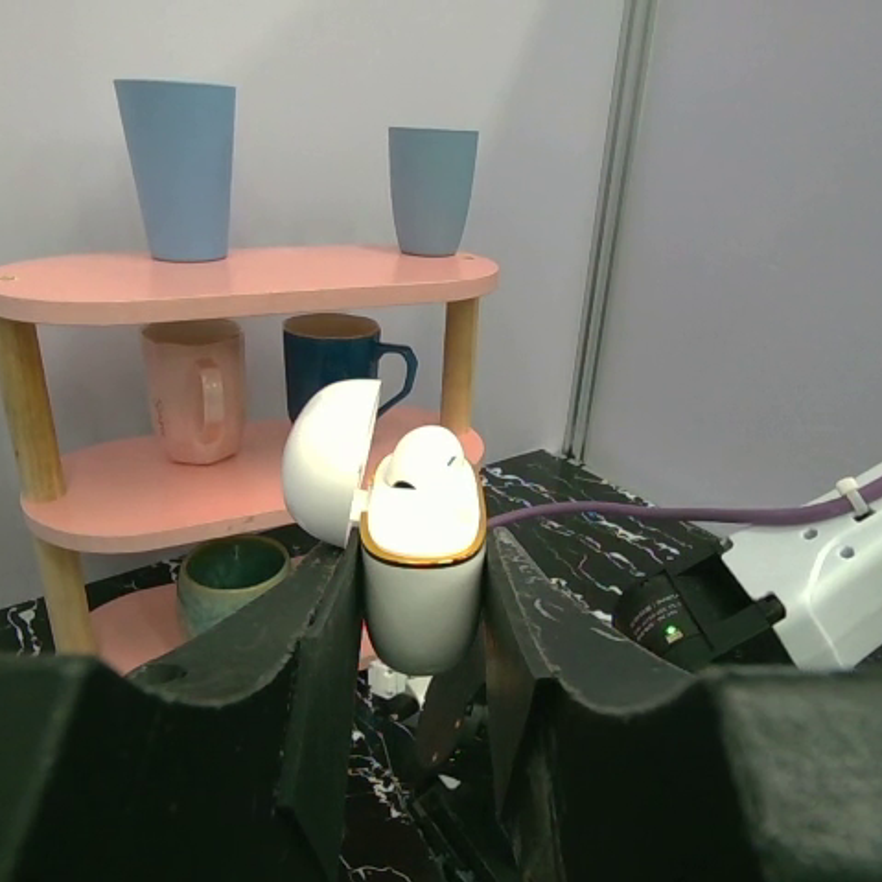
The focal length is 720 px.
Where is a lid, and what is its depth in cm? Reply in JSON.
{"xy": [326, 450], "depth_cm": 12.1}
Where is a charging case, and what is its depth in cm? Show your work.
Pixel: (420, 533)
Opposite edges: (321, 392), (472, 636)
Apparent size = √((472 − 321)² + (636 − 392)²) = 287 px
Real size ≈ 5.2 cm
Distance from the camera = focal length × real size ÷ apparent size = 720 × 5.2 ÷ 287 = 13.0 cm
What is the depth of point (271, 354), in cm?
79.1
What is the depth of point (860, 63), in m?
0.741
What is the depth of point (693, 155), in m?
0.915
